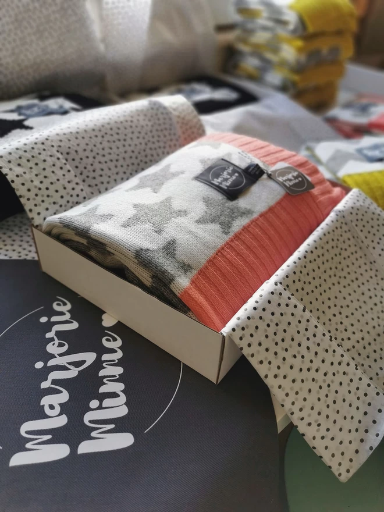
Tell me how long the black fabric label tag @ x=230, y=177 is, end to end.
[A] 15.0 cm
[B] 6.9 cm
B
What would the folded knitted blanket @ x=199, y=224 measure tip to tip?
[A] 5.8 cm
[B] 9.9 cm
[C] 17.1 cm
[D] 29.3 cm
D
